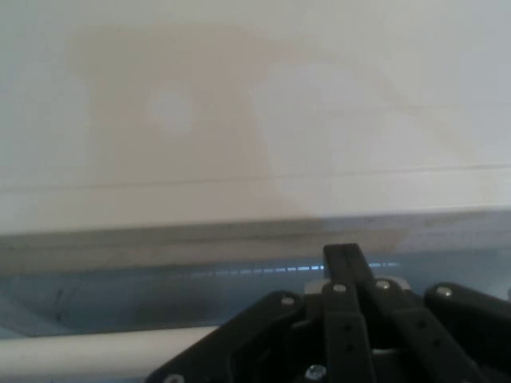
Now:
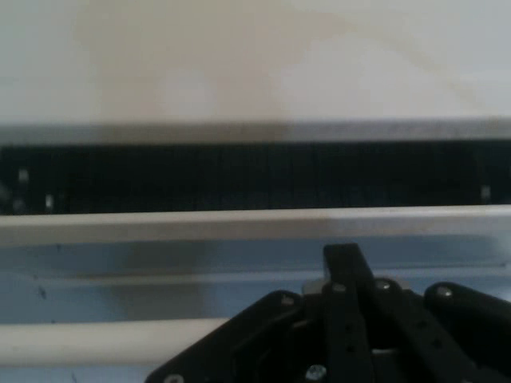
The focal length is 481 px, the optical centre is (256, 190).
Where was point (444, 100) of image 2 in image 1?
[415, 198]
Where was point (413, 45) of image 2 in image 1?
[385, 145]
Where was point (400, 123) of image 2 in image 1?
[376, 220]
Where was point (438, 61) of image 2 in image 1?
[409, 160]
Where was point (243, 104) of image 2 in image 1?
[231, 207]
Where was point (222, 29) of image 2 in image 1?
[209, 135]
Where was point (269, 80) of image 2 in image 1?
[254, 183]
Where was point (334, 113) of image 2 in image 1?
[315, 213]
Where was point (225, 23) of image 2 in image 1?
[212, 129]
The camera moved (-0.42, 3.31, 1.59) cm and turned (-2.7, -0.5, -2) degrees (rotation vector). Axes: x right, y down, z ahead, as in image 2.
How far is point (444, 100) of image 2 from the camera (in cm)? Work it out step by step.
Match in image 1: (415, 198)
Lens distortion: small
Corrected for the turn = (415, 198) rotated by (2.7, 0.5, 2) degrees = (420, 181)
Parallax in y = 181 - 100 = 81 px
Pixels from centre = 181 - 190 = -9 px
Depth = (focal length · move down - pixels from centre · move ahead) / parallax = (481 · 3.31 - (-9) · 1.59) / 81 = (1592.11 - (-14.31)) / 81 = 1606.42 / 81 = 19.8 cm
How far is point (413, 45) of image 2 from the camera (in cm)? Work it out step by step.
Match in image 1: (385, 145)
Lens distortion: small
Corrected for the turn = (385, 145) rotated by (2.7, 0.5, 2) degrees = (392, 127)
Parallax in y = 127 - 45 = 82 px
Pixels from centre = 127 - 190 = -63 px
Depth = (focal length · move down - pixels from centre · move ahead) / parallax = (481 · 3.31 - (-63) · 1.59) / 82 = (1592.11 - (-100.17)) / 82 = 1692.28 / 82 = 20.6 cm
